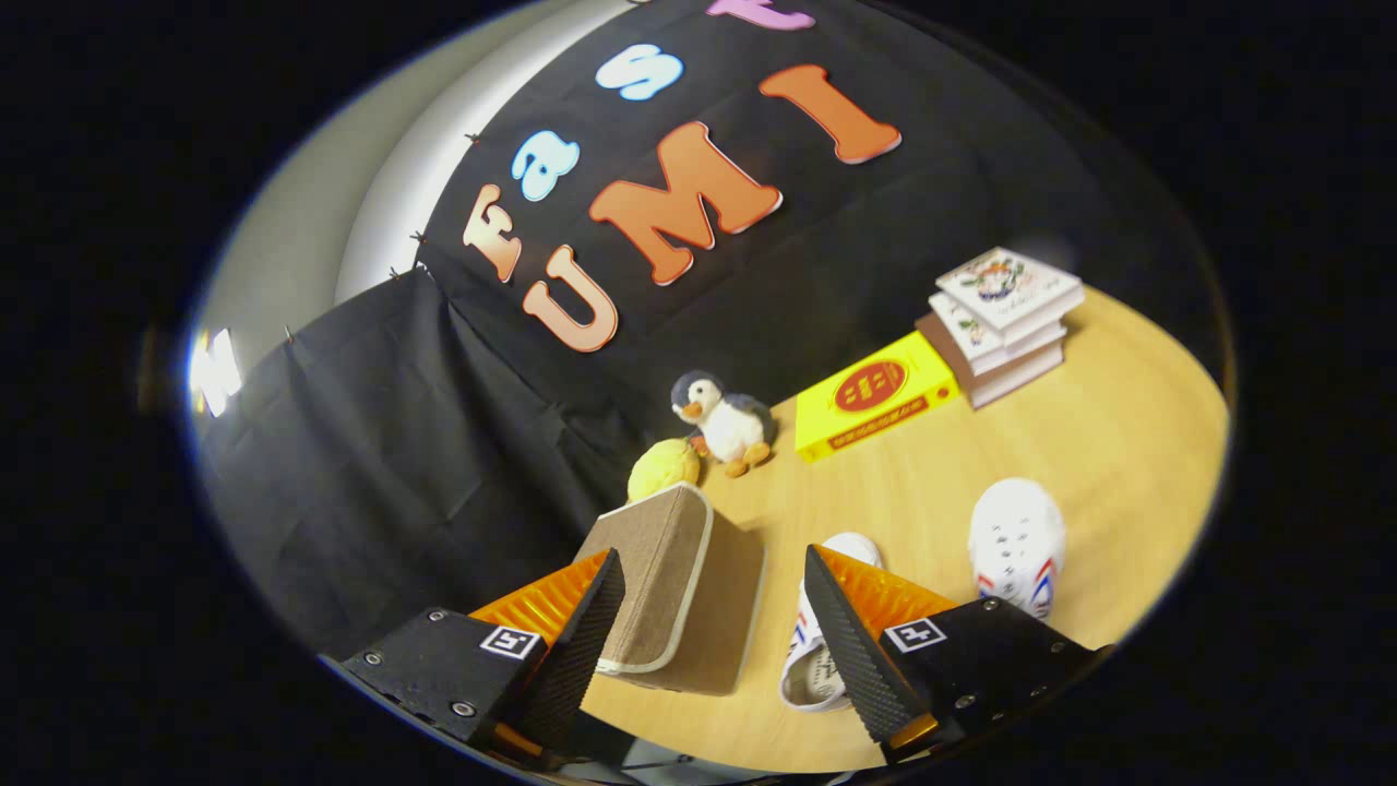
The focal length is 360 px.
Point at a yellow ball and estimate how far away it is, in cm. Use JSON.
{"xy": [667, 465], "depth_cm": 67.8}
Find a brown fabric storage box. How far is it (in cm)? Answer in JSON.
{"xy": [691, 558], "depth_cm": 33.1}
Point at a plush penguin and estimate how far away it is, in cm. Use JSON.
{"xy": [729, 416], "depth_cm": 63.8}
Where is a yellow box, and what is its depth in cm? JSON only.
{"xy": [895, 385], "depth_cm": 49.6}
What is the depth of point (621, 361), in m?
1.004
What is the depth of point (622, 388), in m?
1.071
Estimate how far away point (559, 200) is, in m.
0.713
